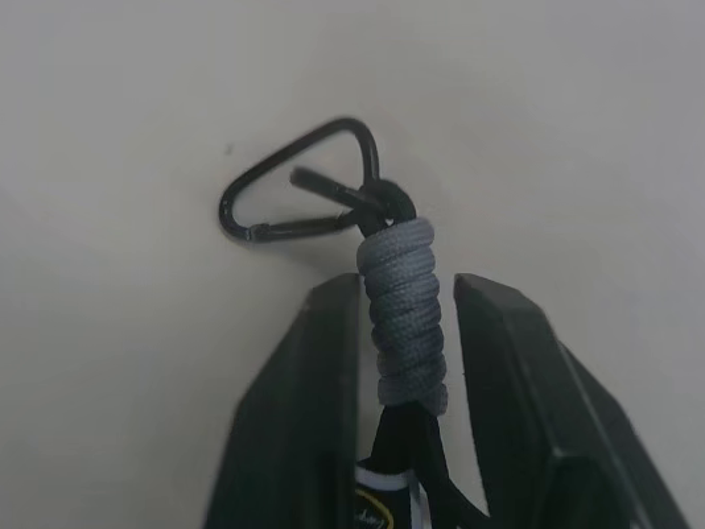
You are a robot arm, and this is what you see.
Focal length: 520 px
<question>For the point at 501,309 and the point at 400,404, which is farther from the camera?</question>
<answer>the point at 400,404</answer>
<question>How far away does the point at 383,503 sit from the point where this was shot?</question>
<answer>about 9.1 cm</answer>
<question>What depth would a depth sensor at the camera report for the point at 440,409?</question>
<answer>about 9.7 cm</answer>
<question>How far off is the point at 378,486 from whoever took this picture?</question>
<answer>about 9.1 cm</answer>
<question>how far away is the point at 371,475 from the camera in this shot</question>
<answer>about 9.2 cm</answer>
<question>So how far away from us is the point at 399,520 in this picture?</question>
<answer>about 9.0 cm</answer>
